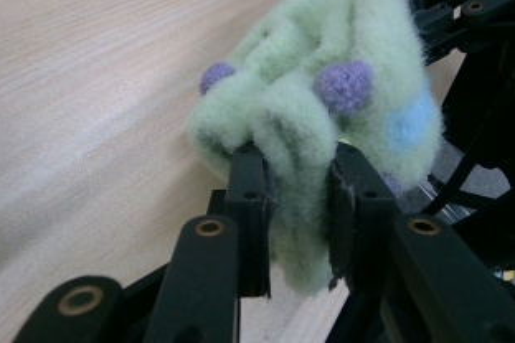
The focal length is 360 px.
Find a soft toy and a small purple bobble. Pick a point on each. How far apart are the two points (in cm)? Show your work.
Soft toy: pixel (321, 83), depth: about 9.0 cm
Small purple bobble: pixel (344, 81), depth: about 8.9 cm
Difference in the image plane: about 0.6 cm
Depth difference = 9.0 - 8.9 = 0.1 cm
Straight-line distance = sqrt(difference in the image plane^2 + depth difference^2) = sqrt(0.6^2 + 0.1^2) = 0.6 cm
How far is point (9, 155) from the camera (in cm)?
10.8
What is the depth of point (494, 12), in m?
0.141
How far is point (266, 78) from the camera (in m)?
0.105
